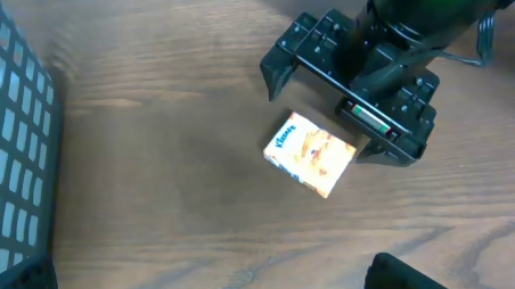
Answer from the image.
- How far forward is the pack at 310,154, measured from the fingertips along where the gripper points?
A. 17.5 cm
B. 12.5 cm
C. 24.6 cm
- C
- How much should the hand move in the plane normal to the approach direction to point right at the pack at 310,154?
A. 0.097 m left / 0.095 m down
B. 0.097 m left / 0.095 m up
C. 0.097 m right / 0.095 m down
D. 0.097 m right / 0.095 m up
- C
